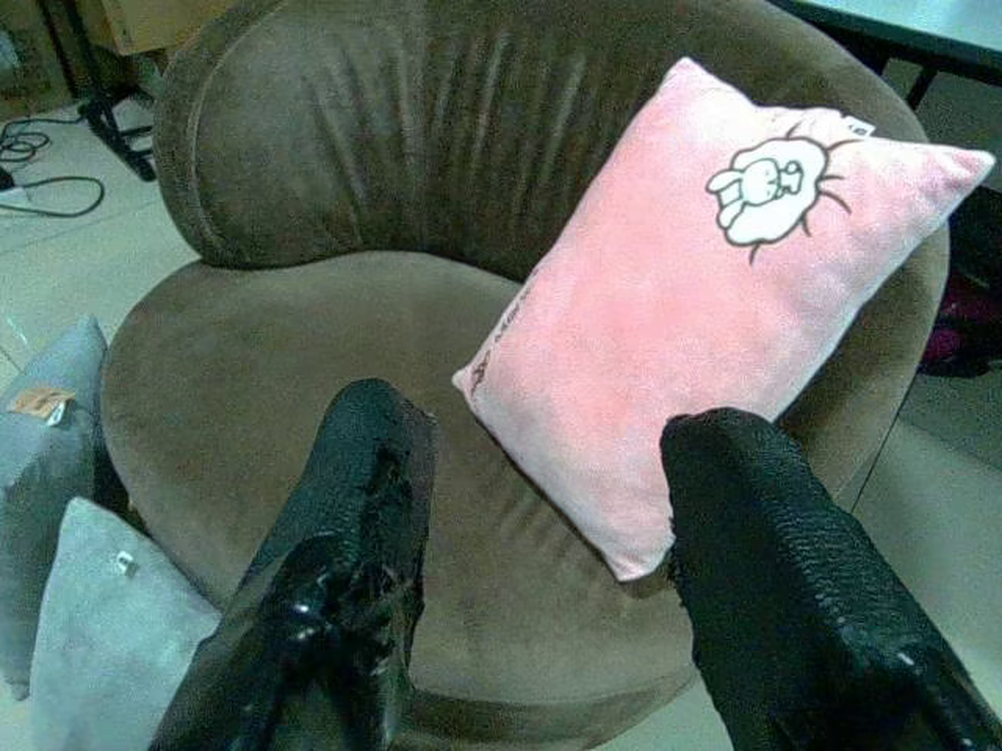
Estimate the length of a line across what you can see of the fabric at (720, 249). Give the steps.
Physical size: about 37.7 cm
Opposite edges: (530, 476), (837, 111)
Size in the image = sqrt((837 - 530)^2 + (476 - 111)^2) = 477 px
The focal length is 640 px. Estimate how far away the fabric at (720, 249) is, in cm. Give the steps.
Distance from the camera = focal length * physical size / size in the image = 640 * 37.7 / 477 = 50.6 cm
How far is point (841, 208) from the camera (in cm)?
42.9
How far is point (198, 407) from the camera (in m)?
0.645
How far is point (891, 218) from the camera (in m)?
0.422
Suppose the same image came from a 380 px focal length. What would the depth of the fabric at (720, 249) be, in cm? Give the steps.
Distance from the camera = focal length * physical size / size in the image = 380 * 37.7 / 477 = 30.0 cm
